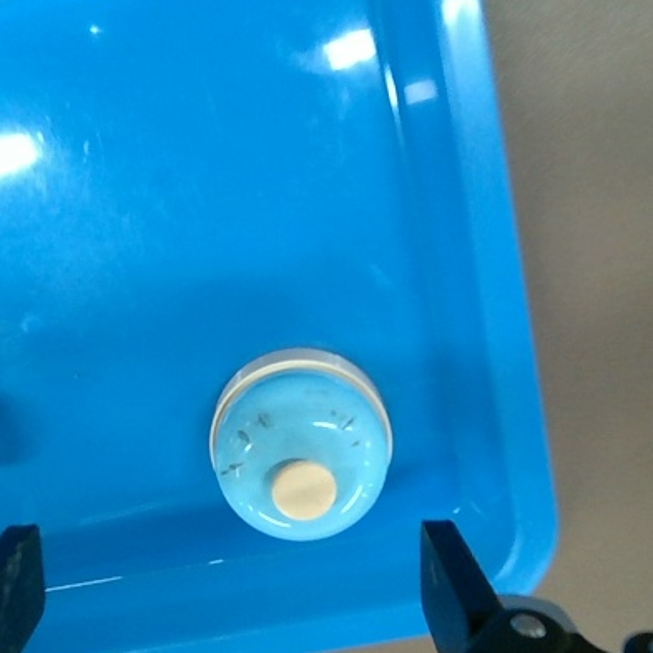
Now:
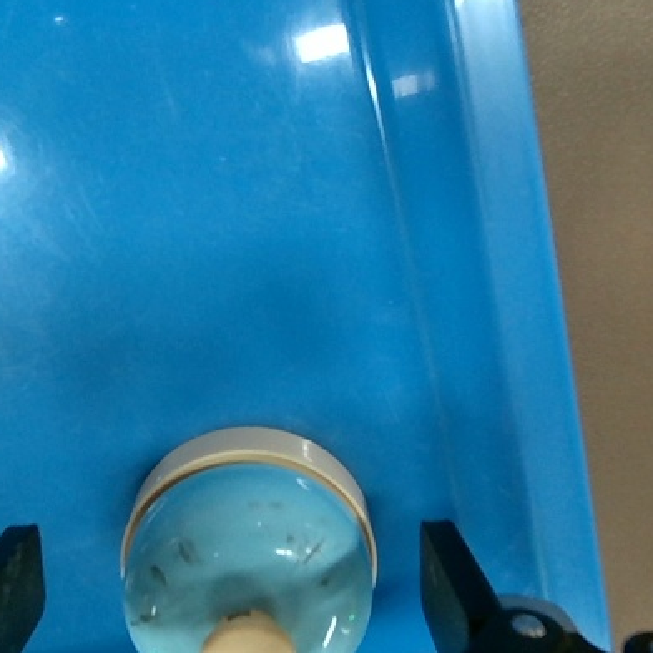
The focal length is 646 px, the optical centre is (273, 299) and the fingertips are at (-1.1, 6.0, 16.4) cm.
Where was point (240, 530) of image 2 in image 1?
[299, 407]
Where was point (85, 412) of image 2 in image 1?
[186, 336]
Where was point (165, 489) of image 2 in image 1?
[243, 386]
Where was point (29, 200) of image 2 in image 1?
[146, 180]
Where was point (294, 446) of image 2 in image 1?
[333, 360]
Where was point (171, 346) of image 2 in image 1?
[247, 289]
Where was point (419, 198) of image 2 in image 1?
[424, 178]
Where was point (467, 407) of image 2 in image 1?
[458, 356]
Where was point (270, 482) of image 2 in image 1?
[317, 380]
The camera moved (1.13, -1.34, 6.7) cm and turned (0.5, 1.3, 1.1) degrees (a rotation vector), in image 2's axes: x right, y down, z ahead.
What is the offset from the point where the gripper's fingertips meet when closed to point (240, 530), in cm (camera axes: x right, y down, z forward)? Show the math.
Same point in image 1: (299, 407)
Lens distortion: small
Without the rotation = (299, 407) rotated by (-0.5, -1.3, -1.1) degrees = (286, 412)
Disparity in y = 412 - 530 = -118 px
Pixels from centre = 412 - 299 = 113 px
Depth = (focal length × move down - pixels from centre × move ahead) / disparity = (646 × (-1.34) - 113 × 6.7) / (-118) = (-865.64 - 757.1) / (-118) = -1622.74 / (-118) = 13.8 cm
Right of the camera = (x - centre x) × depth / focal length = (240 - 273) × 13.8 / 646 = -0.7 cm
Down from the camera = (y - centre y) × depth / focal length = (530 - 299) × 13.8 / 646 = 4.9 cm
Offset = (right, down, depth) - fingertips = (-0.7, 4.9, 13.8) - (-1.1, 6.0, 16.4) = (0.4, -1.1, -2.6) cm
Would the fingertips close on that exact spot? maybe
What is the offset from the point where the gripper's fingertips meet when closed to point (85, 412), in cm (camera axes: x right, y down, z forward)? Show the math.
Same point in image 1: (186, 336)
Lens distortion: small
Without the rotation = (186, 336) rotated by (-0.5, -1.3, -1.1) degrees = (172, 344)
Disparity in x = 172 - 85 = 87 px
Pixels from centre = 172 - 273 = -101 px
Depth = (focal length × move right - pixels from centre × move ahead) / disparity = (646 × 1.13 - (-101) × 6.7) / 87 = (729.98 - (-676.7)) / 87 = 1406.68 / 87 = 16.2 cm
Right of the camera = (x - centre x) × depth / focal length = (85 - 273) × 16.2 / 646 = -4.7 cm
Down from the camera = (y - centre y) × depth / focal length = (412 - 299) × 16.2 / 646 = 2.8 cm
Offset = (right, down, depth) - fingertips = (-4.7, 2.8, 16.2) - (-1.1, 6.0, 16.4) = (-3.6, -3.2, -0.2) cm
Would the fingertips close on that exact spot? no
